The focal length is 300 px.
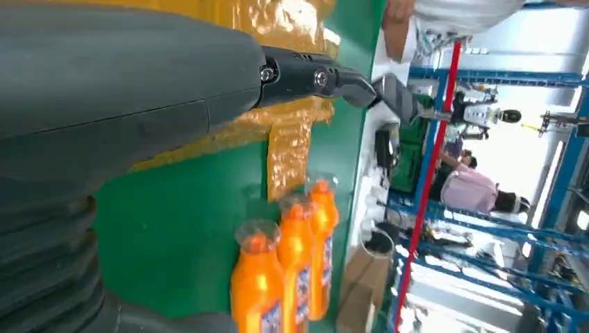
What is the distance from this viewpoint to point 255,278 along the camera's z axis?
0.406 meters

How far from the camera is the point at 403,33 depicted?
821 mm

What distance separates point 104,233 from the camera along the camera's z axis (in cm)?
25.9

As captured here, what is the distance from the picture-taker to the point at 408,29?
81.6 cm

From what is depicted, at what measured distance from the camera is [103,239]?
0.259 metres
